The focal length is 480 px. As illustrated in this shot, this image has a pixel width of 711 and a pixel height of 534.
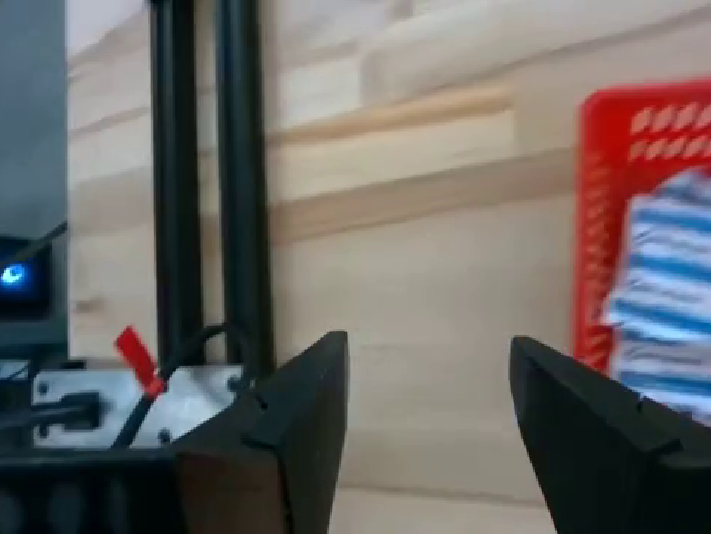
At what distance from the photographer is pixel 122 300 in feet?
1.129

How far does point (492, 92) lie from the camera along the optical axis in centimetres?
24.3

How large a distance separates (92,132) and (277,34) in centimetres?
16.1

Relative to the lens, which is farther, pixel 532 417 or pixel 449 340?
pixel 449 340

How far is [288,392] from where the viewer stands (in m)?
0.076

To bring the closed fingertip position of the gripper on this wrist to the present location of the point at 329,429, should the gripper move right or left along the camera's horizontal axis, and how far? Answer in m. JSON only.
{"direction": "left", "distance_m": 0.022}

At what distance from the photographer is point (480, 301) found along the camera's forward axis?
0.238 metres

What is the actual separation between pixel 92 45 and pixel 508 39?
30.4 centimetres

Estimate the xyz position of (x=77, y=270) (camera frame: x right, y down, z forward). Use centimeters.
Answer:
(-20.5, 0.3, 36.7)

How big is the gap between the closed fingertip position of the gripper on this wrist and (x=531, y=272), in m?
0.138

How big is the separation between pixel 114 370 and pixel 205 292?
101 millimetres

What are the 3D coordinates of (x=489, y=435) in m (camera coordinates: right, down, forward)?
(0.066, 0.082, 0.229)

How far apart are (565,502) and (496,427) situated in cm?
15.8

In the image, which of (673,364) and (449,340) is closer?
(673,364)

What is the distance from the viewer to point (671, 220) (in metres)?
0.182

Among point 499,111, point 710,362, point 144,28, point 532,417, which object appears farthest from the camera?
point 144,28

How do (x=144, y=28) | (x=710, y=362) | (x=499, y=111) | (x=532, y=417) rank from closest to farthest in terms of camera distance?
(x=532, y=417), (x=710, y=362), (x=499, y=111), (x=144, y=28)

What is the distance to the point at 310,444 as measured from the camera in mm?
74

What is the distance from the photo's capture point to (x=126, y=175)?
1.119ft

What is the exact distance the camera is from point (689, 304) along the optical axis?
6.83 inches

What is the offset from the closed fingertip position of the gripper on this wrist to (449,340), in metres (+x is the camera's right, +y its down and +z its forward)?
(0.031, 0.017, 0.135)

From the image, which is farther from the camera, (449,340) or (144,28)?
(144,28)

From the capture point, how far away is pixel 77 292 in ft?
1.200

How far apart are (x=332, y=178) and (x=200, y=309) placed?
11.4cm

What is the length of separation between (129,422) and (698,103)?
0.304 m

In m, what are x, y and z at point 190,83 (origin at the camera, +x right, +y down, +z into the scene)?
(-0.106, -0.118, 0.318)

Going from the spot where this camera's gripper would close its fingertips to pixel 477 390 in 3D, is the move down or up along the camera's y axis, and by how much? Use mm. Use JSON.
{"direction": "down", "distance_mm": 41}
